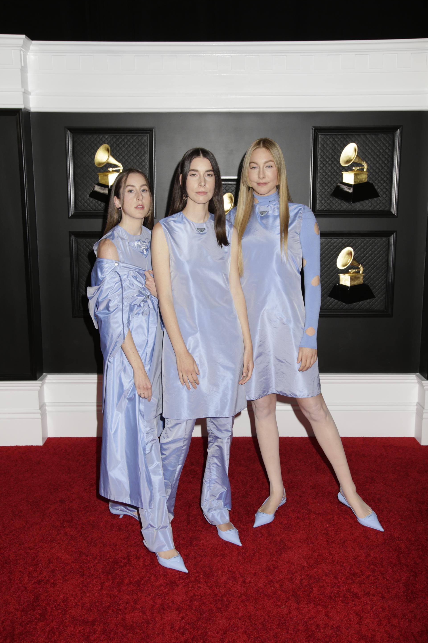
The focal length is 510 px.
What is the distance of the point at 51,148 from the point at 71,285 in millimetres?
805

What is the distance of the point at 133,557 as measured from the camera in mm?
2028

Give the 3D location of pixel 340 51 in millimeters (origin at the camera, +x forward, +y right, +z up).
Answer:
(2869, 709, 1512)

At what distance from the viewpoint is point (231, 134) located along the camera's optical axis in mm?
2984

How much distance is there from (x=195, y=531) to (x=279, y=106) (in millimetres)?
2320

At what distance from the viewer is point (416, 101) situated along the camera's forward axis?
9.60 feet

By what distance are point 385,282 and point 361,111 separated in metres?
1.01

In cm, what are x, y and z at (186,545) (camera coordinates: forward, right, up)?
(210, -12, -93)

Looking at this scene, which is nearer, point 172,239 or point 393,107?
point 172,239

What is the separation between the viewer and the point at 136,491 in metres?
1.98

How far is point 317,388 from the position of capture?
2.16 meters

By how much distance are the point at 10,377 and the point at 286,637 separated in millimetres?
2193

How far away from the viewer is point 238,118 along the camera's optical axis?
2.97 metres

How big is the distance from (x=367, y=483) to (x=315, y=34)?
3.02 metres

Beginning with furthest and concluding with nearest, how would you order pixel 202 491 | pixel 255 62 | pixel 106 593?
pixel 255 62, pixel 202 491, pixel 106 593

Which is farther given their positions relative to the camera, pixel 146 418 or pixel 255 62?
pixel 255 62

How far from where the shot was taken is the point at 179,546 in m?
2.10

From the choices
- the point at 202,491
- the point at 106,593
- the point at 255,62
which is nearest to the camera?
the point at 106,593

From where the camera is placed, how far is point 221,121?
2.97 meters

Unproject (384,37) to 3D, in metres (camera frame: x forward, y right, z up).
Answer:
(3.57, 1.19, 1.99)

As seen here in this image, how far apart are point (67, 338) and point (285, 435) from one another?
1.51m

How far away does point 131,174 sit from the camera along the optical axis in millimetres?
2013

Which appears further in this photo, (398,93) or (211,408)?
(398,93)
